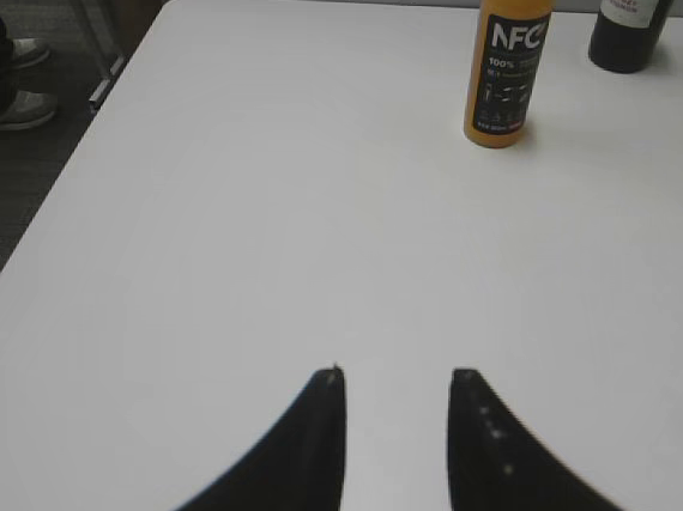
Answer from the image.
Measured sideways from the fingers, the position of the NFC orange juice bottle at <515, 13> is 8.7 cm to the right.
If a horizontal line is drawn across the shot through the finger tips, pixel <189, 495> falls below it.
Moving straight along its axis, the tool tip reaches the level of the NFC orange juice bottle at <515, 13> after 35.3 cm.
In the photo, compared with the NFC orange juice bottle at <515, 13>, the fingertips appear lower.
